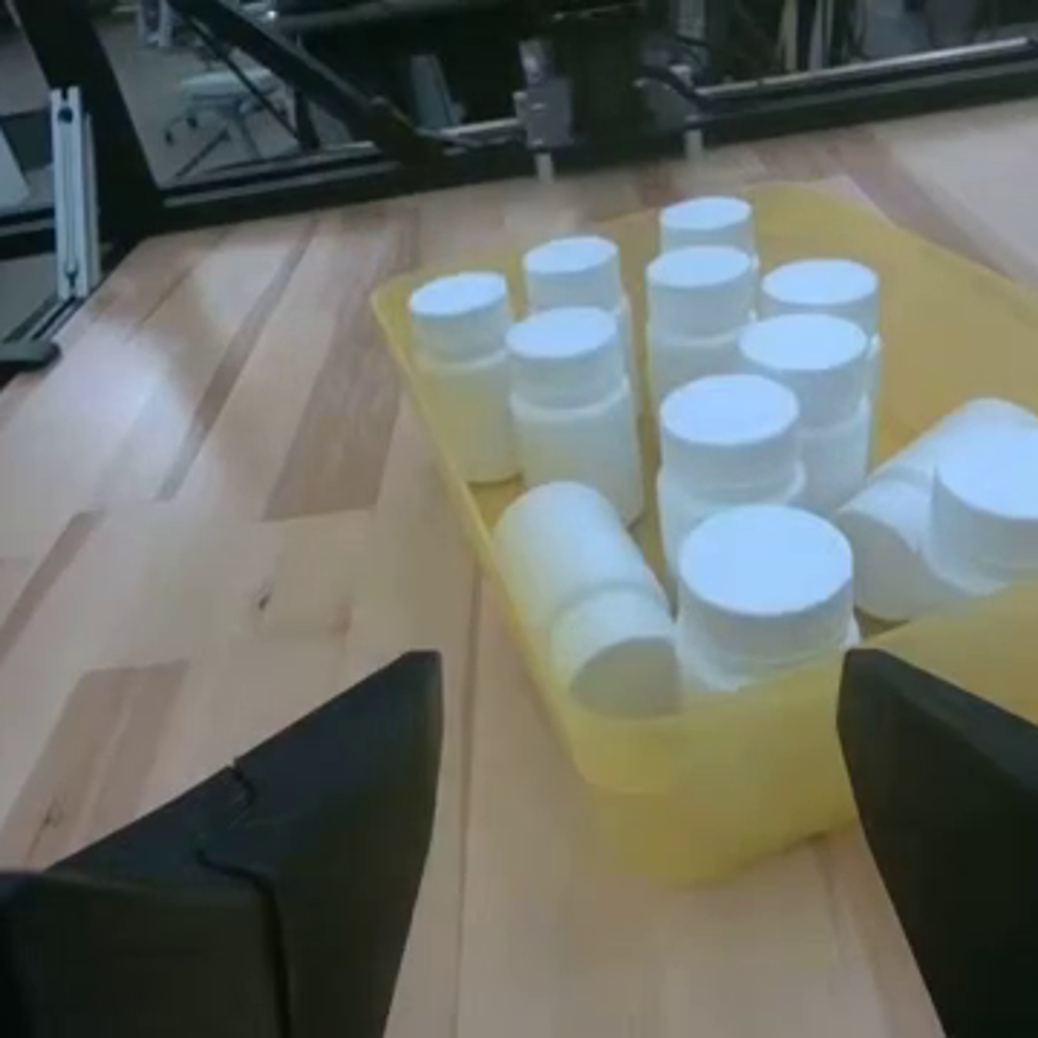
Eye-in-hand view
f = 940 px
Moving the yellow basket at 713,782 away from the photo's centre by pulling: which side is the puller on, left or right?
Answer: right
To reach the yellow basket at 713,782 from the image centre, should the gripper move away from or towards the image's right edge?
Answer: towards
